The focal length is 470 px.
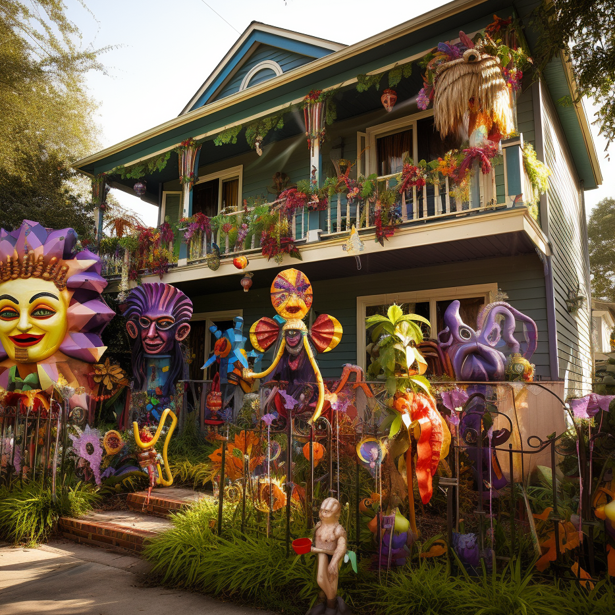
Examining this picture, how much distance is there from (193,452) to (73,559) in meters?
2.81

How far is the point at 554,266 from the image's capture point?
789cm

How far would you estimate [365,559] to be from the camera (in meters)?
3.55

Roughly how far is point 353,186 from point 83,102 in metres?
16.6

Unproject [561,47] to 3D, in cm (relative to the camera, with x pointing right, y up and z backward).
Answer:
(314, 321, -590)

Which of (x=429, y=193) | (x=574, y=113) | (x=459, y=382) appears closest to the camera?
(x=459, y=382)

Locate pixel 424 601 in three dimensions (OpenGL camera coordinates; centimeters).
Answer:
(76, -191, -302)

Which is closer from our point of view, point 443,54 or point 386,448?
point 386,448

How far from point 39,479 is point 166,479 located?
152 cm

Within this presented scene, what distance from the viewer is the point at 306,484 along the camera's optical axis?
4.38 metres

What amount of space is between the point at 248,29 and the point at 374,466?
11.0 meters

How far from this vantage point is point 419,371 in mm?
3936

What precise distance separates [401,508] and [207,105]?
29.8ft

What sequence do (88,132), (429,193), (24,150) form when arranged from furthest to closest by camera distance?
(88,132) > (24,150) > (429,193)

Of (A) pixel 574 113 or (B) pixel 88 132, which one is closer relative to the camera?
(A) pixel 574 113

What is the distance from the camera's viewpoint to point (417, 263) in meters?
8.25

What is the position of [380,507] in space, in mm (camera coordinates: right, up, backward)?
(554, -1511, -3525)

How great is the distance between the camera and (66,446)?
5587 millimetres

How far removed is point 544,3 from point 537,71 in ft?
4.53

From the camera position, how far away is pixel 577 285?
10.5 m

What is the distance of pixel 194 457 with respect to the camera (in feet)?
22.9

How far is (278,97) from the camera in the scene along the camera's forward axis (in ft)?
30.6

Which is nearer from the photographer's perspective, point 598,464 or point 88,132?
point 598,464
